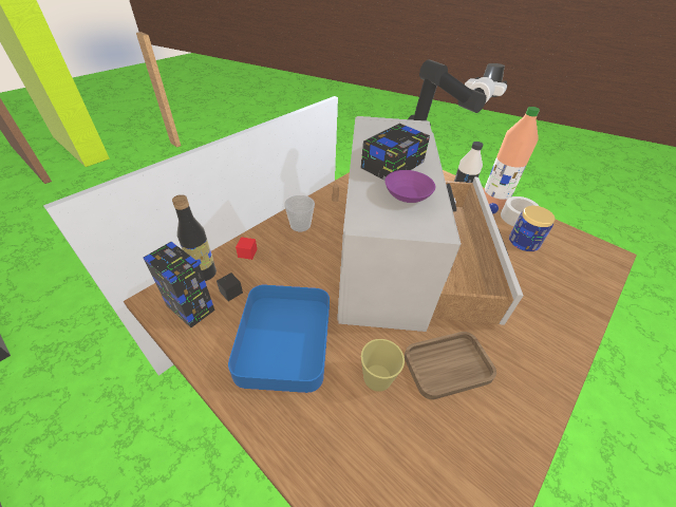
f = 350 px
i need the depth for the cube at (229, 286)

~32.3 in

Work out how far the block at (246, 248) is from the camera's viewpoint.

~36.0 in

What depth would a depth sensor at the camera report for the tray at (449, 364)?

~29.2 in

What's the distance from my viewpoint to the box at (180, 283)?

~27.3 in

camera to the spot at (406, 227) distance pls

~25.2 in

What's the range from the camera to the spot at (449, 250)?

~24.6 in

